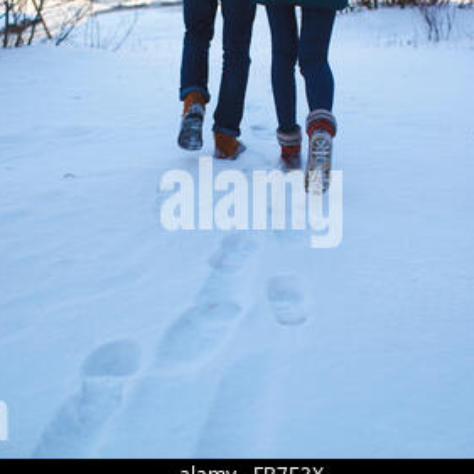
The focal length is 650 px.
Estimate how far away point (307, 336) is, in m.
1.825
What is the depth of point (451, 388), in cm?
167.8
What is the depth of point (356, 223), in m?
2.383
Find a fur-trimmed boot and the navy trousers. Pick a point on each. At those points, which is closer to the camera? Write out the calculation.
Fur-trimmed boot: pixel (319, 150), depth ≈ 254.5 cm
Navy trousers: pixel (231, 43), depth ≈ 282.6 cm
Depths: 254.5 < 282.6
Closer to the camera: fur-trimmed boot
